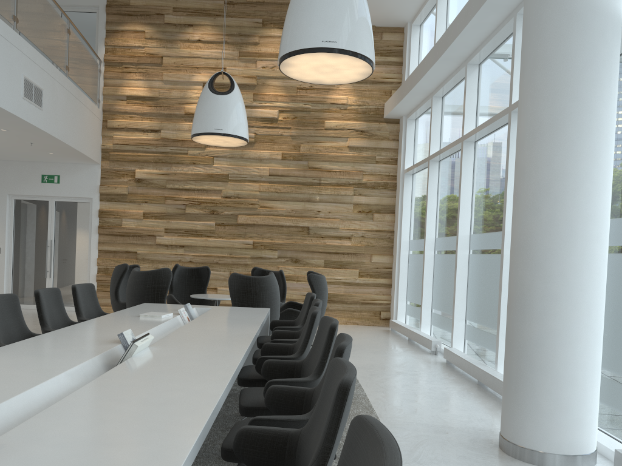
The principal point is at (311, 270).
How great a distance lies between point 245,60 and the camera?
11.1m

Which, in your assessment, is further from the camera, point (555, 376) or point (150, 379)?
point (555, 376)

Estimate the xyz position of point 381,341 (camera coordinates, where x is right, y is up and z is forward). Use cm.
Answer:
(119, -121, 907)

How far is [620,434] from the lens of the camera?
4.10 m

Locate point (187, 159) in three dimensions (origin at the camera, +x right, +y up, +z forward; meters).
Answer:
(-2.55, 2.29, 11.12)

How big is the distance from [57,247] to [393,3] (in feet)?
27.3

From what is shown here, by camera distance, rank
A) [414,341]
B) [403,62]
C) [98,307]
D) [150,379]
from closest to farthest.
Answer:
[150,379], [98,307], [414,341], [403,62]

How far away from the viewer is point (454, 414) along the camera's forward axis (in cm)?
494

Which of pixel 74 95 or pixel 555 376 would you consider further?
pixel 74 95

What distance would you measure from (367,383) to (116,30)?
30.5 ft

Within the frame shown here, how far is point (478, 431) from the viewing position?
4.46 metres

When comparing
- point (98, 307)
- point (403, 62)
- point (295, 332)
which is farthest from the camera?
point (403, 62)

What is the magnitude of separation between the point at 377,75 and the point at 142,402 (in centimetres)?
1006

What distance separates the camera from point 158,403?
2265 millimetres

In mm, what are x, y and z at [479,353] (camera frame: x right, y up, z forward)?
(2237, -1105, 7147)

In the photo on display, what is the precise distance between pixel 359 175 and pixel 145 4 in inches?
221

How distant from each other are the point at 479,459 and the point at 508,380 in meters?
0.61

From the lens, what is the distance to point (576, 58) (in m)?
3.65

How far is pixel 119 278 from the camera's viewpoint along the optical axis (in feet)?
26.1

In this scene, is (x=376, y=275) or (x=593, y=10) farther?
(x=376, y=275)

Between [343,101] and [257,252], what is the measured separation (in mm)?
3571

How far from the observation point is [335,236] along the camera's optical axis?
11130 mm

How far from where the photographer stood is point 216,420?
4.41m
